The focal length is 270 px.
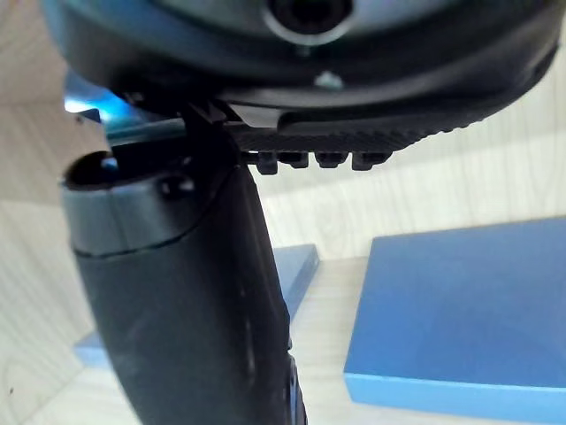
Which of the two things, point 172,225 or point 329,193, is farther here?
point 329,193

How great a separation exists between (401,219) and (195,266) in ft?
1.161

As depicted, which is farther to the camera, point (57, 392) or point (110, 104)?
point (57, 392)

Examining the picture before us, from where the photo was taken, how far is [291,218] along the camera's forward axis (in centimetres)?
42.2

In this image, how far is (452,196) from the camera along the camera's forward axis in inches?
12.90

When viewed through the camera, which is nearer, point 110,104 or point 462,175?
point 110,104

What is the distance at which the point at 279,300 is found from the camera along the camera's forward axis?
78 millimetres

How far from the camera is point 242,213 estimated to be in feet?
0.199

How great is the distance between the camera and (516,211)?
0.310m

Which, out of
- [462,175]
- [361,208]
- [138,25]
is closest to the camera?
[138,25]

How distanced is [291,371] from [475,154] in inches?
12.79

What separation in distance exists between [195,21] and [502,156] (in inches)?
14.04

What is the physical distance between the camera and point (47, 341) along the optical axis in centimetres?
36.9

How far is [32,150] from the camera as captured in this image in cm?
37.7

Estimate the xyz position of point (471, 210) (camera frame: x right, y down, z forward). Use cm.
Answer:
(22.3, -0.7, 32.6)

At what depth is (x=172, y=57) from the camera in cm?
4.6

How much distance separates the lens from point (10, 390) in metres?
0.324

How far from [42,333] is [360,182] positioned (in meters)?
0.485

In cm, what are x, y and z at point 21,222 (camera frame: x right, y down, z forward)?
(-36.6, 0.9, 36.3)

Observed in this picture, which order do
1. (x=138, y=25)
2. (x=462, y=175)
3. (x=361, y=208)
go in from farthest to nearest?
(x=361, y=208) > (x=462, y=175) > (x=138, y=25)

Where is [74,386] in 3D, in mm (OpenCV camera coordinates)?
(-292, 233, 362)

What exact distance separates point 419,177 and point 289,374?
0.318m
